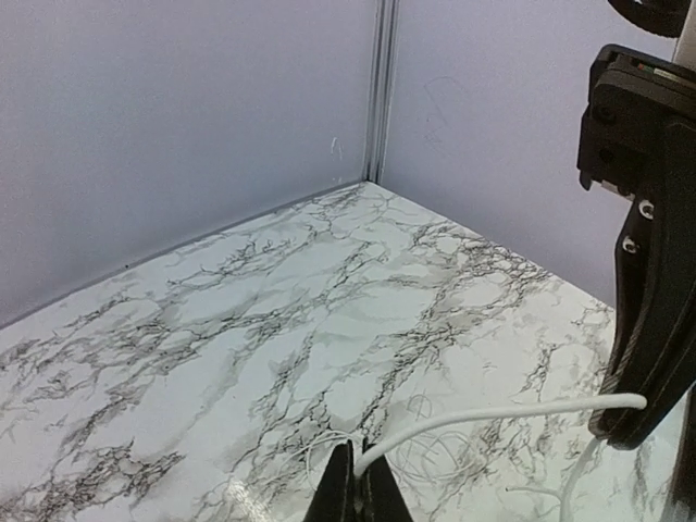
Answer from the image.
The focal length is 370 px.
<question>The spot at pixel (204, 425) nearer to the lens than the spot at pixel (44, 173)?</question>
<answer>Yes.</answer>
<question>In this photo, does the spot at pixel (308, 114) lie less than 0.94 m from the point the shot was taken from?</question>
<answer>Yes.</answer>
<question>How far back is the spot at pixel (407, 174) relative to the spot at pixel (610, 29), as seen by the camera? Measure in meters.</question>
<answer>Approx. 0.402 m.</answer>
<question>Quick check: how far is the spot at pixel (44, 173) from the spot at pixel (308, 114)? Measure in meters.</question>
<answer>Approx. 0.449 m.</answer>
<question>Distance of the spot at pixel (381, 280) from the lens? Measure in meters.</question>
<answer>Approx. 0.496 m.</answer>
